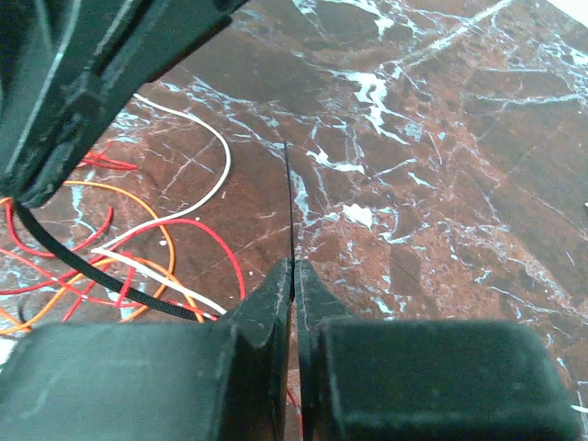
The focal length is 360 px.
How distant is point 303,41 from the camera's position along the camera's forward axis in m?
0.32

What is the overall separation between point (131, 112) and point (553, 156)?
0.33m

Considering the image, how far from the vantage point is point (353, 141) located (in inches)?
10.55

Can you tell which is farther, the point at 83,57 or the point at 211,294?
the point at 211,294

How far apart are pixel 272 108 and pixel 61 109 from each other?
20.2cm

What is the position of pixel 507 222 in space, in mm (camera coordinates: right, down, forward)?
(145, 0, 246)

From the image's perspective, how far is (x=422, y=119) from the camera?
28.8 cm

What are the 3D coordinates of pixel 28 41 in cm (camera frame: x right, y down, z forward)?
(-8.0, -5.4, 10.6)

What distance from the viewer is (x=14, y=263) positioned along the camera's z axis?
19.5 centimetres

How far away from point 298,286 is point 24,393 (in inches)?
3.31

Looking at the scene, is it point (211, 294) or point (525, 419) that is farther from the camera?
point (211, 294)

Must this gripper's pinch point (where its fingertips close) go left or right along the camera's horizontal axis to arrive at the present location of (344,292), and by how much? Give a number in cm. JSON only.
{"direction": "right", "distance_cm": 3.3}

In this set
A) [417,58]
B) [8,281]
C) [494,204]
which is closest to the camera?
[8,281]

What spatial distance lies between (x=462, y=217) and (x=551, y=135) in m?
0.13

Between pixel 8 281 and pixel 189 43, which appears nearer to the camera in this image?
pixel 189 43

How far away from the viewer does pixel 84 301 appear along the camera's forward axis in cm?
18.9

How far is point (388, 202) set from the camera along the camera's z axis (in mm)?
243

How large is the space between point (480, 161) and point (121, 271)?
25.9cm

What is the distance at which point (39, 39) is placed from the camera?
0.325 ft

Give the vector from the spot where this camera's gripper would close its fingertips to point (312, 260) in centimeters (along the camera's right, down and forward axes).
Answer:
(1.5, 0.4, 6.7)

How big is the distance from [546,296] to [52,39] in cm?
26.9

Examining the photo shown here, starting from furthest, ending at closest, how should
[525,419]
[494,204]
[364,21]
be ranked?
[364,21]
[494,204]
[525,419]

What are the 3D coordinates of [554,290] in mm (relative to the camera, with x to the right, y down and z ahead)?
(161, 42, 223)

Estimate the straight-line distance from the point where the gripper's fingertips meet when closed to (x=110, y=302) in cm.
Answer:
10.5

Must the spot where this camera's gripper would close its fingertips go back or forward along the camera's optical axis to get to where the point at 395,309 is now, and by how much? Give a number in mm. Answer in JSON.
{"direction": "forward", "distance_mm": 57}

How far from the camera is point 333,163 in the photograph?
0.26m

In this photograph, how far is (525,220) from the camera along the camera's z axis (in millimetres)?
249
